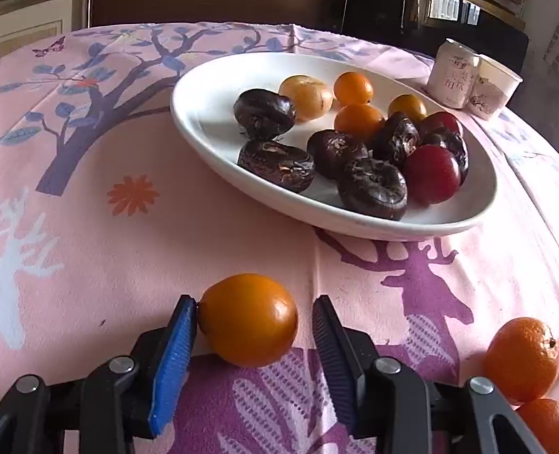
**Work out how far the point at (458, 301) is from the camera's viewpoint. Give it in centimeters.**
16.7 centimeters

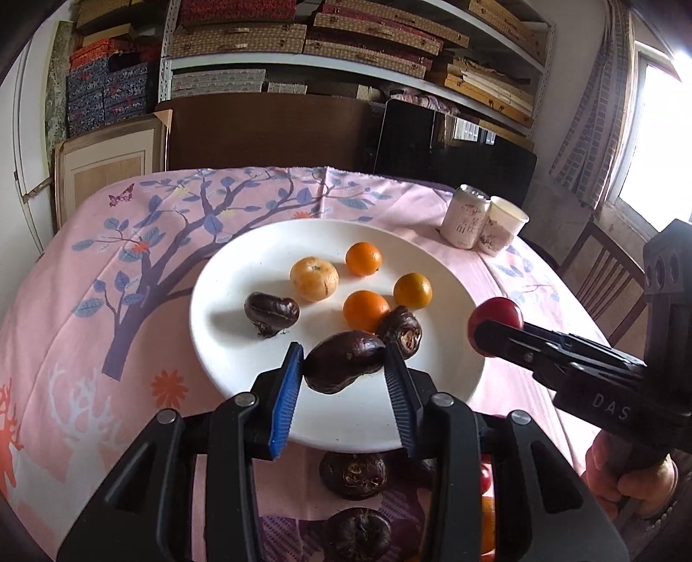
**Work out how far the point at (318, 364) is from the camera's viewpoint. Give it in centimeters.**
11.3 centimeters

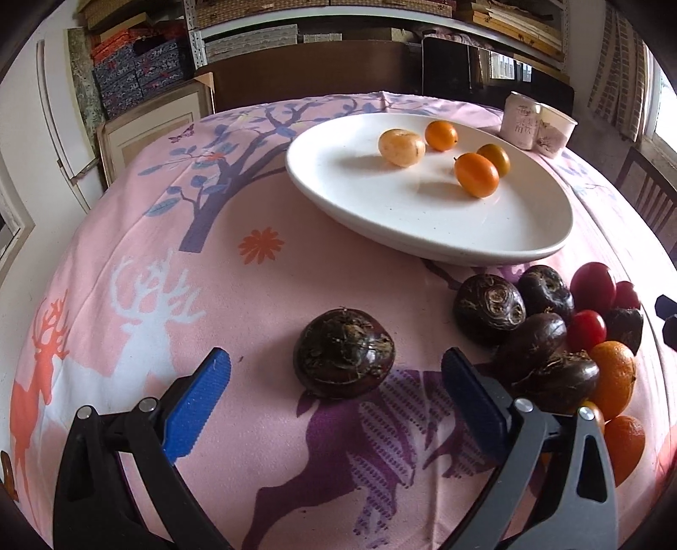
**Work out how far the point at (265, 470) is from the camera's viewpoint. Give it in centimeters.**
9.0 centimeters

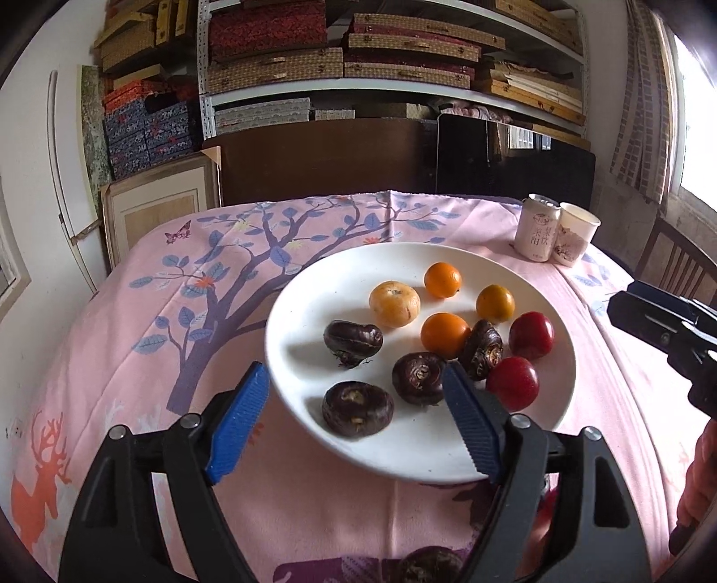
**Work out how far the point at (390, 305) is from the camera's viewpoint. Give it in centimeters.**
22.0 centimeters

